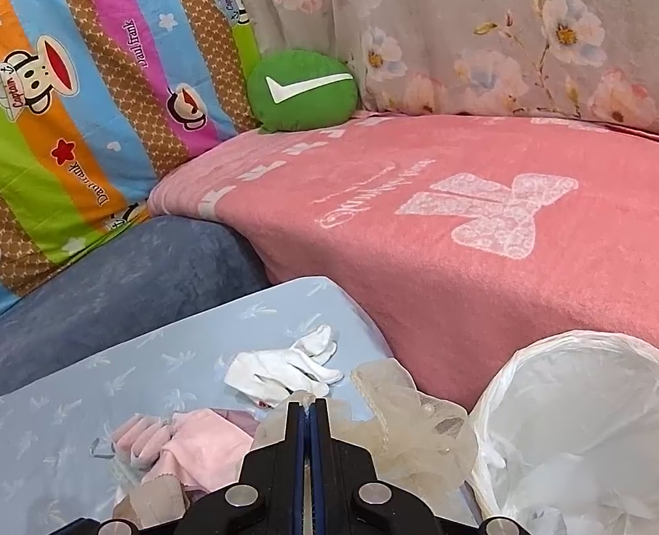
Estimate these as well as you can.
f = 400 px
Would you say pixel x=164, y=75 or pixel x=598, y=349 is farther from the camera? -> pixel x=164, y=75
Camera distance of pixel x=229, y=121? Round it. -> 1.21 m
how far behind pixel x=574, y=371, depth-wise, is pixel x=409, y=270? Round it. -> 0.15 m
Estimate the camera's range to pixel x=382, y=58. Round it. -> 1.08 m
Depth estimate for pixel x=215, y=127, please. Round it. -> 1.17 m
